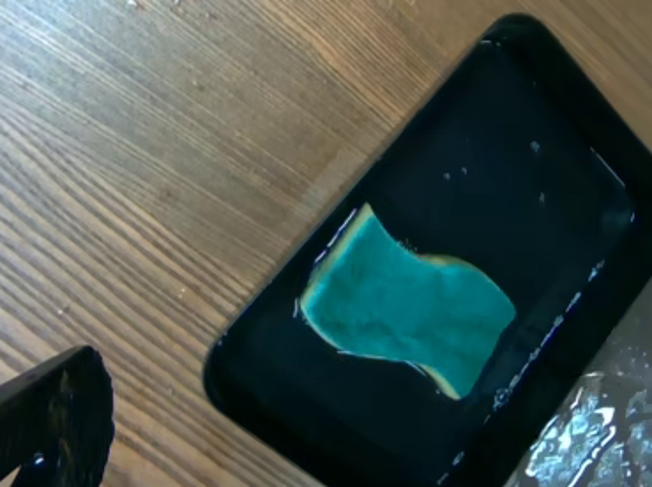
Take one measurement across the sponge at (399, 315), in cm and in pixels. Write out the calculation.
Physical size ≈ 7.0 cm
Edges: (375, 359), (434, 256)
Size in pixels = √((434 − 375)² + (359 − 256)²) = 119 px
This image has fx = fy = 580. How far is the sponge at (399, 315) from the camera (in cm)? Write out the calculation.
Depth = focal length × physical size / size in pixels = 580 × 7.0 / 119 = 34.1 cm
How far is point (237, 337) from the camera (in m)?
0.315
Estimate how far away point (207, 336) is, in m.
0.311
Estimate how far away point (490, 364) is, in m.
0.368
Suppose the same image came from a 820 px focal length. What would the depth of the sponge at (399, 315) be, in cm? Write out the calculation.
Depth = focal length × physical size / size in pixels = 820 × 7.0 / 119 = 48.2 cm
